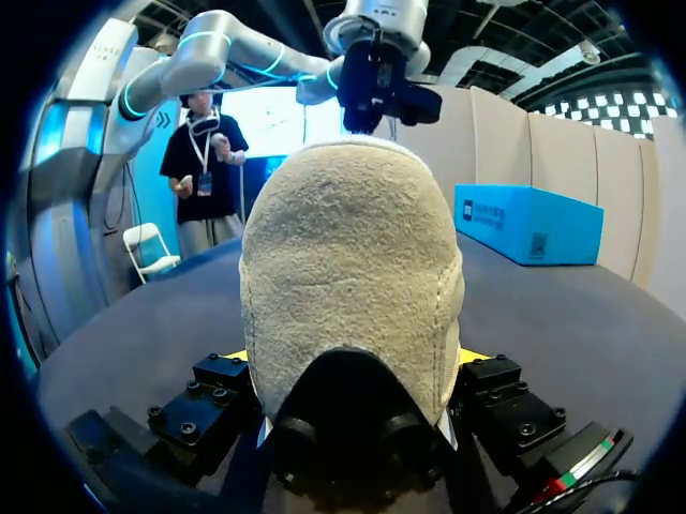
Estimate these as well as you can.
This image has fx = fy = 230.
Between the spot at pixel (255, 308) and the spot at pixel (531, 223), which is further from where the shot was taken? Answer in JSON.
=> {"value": "spot at pixel (531, 223)"}
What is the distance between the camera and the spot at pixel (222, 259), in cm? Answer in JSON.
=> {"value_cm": 36.5}
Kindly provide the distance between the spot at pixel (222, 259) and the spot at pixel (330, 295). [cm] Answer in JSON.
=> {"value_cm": 39.0}
